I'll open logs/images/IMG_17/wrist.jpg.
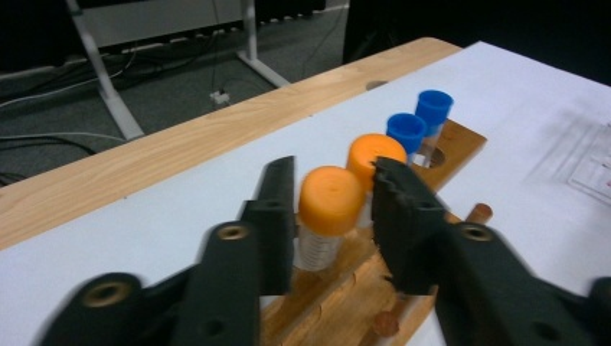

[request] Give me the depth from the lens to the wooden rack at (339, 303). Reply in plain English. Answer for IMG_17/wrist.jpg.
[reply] Somewhere near 18.4 cm.
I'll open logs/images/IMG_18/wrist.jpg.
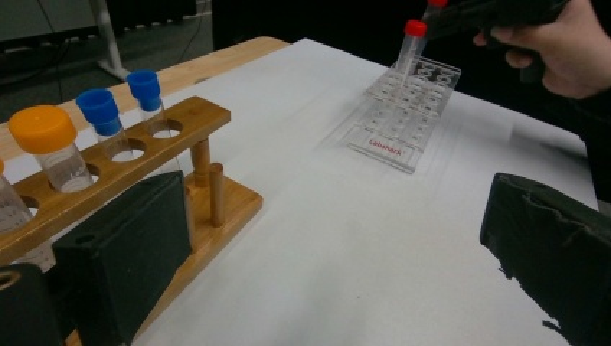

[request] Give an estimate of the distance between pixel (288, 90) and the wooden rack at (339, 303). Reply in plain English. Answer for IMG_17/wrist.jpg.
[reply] Approximately 31.6 cm.
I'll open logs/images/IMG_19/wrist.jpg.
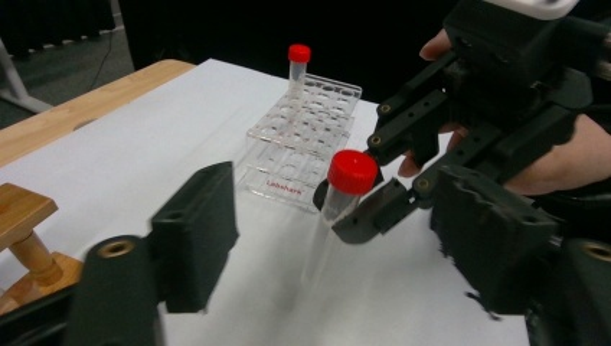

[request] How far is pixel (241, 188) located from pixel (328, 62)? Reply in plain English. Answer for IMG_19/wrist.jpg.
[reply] roughly 79.5 cm
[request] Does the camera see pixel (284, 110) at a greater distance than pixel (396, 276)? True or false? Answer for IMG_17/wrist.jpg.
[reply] true
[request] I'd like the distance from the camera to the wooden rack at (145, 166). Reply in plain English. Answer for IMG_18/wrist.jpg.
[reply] Somewhere near 17.9 cm.
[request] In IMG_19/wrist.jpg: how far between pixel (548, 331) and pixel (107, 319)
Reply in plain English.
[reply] roughly 8.0 cm
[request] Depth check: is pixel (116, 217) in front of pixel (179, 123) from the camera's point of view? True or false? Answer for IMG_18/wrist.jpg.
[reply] true
